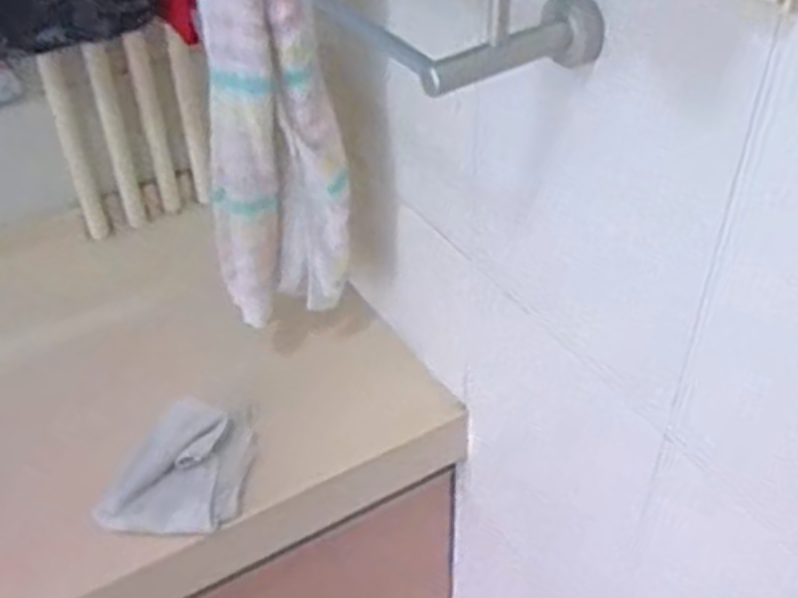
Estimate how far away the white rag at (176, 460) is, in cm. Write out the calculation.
Opposite edges: (96, 508), (241, 508)
Actual size ≈ 14.2 cm
Size in the image = 241 - 96 = 145 px
Focal length ≈ 910 px
Depth = focal length × actual size / size in the image = 910 × 14.2 / 145 = 89.1 cm
